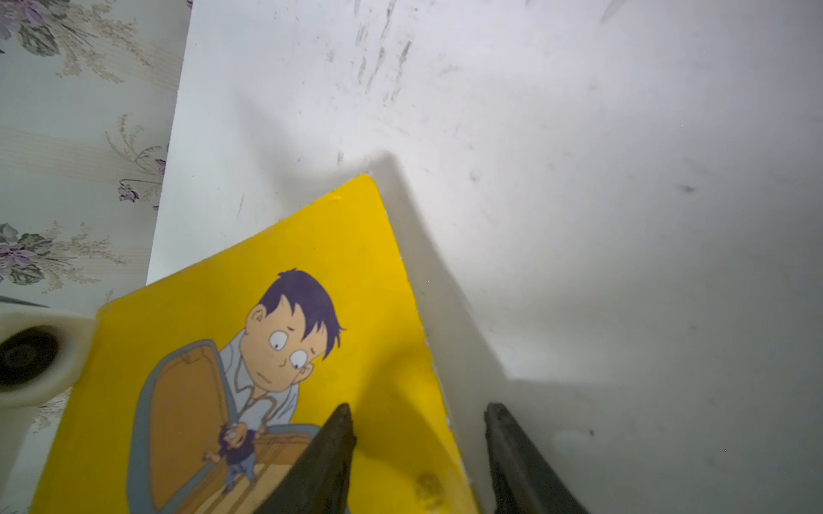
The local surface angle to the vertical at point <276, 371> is 68°.
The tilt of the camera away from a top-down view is 36°.
